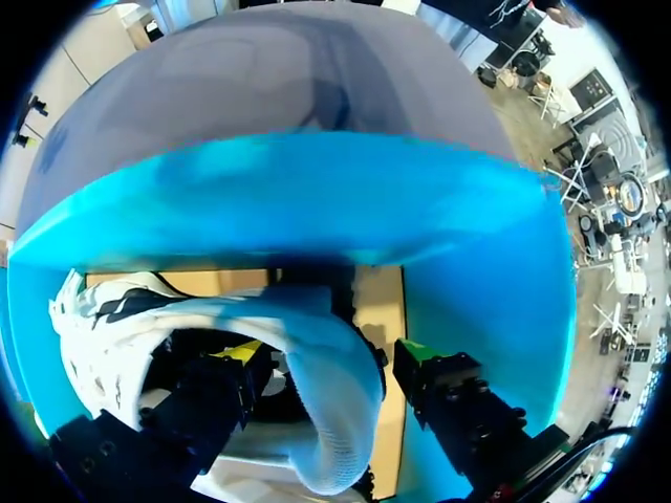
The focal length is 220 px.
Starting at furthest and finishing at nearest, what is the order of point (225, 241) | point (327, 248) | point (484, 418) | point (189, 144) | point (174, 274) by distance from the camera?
point (189, 144), point (174, 274), point (327, 248), point (225, 241), point (484, 418)

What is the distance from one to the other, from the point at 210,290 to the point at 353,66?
311 mm

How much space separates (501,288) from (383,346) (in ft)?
0.371

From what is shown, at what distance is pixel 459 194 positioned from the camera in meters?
0.049

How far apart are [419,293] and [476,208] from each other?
0.321 ft

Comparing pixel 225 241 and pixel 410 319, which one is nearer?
pixel 225 241

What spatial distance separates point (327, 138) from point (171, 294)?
0.180 metres

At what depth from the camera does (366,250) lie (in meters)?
0.116

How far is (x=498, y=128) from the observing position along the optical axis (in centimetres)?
22.8

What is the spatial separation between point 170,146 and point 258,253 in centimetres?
20.1

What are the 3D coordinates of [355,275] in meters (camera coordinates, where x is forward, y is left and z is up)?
(0.167, -0.017, -0.014)

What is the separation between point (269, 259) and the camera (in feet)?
0.405

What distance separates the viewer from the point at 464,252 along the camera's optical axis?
0.093 metres

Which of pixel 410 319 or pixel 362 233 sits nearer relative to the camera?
pixel 362 233

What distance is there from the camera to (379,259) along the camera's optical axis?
0.143 meters

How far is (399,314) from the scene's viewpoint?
16.6 cm

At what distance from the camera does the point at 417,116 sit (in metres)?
0.207

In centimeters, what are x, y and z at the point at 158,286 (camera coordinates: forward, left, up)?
(14.0, 14.4, -2.5)

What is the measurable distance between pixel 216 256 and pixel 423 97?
0.957 feet

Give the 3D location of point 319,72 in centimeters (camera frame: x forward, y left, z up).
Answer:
(20.5, 1.8, 22.8)

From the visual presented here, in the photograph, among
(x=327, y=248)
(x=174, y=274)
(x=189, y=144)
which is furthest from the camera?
(x=189, y=144)

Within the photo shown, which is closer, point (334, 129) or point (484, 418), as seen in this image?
point (484, 418)

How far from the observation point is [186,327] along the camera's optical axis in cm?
7.0
